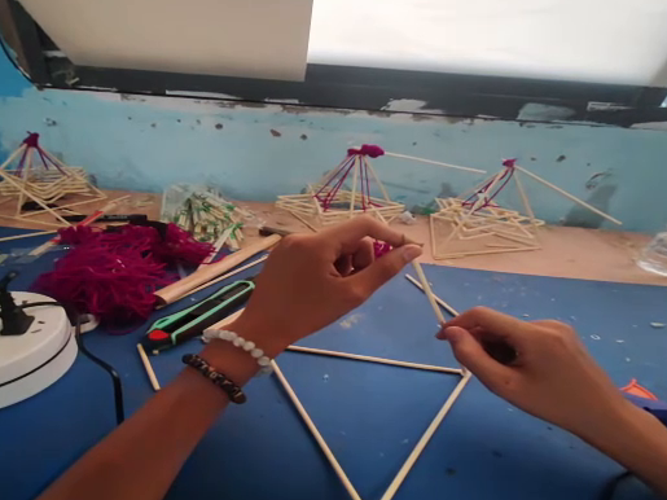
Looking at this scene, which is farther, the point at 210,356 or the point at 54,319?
the point at 54,319

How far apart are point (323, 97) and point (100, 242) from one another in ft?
1.583

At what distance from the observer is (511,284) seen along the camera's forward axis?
573 millimetres

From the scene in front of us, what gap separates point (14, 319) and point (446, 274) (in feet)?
1.644

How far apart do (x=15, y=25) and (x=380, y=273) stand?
2.517 ft

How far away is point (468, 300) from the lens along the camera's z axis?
52.4 centimetres

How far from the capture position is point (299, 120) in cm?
71.6

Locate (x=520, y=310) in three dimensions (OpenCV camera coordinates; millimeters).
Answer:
(224, 98, 526)

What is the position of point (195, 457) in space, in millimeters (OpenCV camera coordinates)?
(-96, 192, 268)

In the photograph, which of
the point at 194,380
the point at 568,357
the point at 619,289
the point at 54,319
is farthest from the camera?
the point at 619,289

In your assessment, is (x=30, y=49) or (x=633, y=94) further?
(x=633, y=94)

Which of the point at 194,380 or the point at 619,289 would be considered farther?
the point at 619,289

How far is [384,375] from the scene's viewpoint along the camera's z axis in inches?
14.83

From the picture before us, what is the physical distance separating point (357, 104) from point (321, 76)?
0.081m

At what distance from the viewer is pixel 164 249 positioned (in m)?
0.501

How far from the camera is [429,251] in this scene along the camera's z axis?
2.133 ft

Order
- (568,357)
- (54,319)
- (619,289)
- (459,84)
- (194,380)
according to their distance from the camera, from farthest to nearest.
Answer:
(459,84) → (619,289) → (54,319) → (568,357) → (194,380)

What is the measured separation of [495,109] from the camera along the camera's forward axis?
72.8 cm

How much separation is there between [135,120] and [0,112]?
25.4 cm

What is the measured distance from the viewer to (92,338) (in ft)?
1.229

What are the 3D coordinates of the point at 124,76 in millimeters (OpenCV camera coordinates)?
(-342, -373, 656)

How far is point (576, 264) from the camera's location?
675 millimetres

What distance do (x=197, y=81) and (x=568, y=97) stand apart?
0.597 m
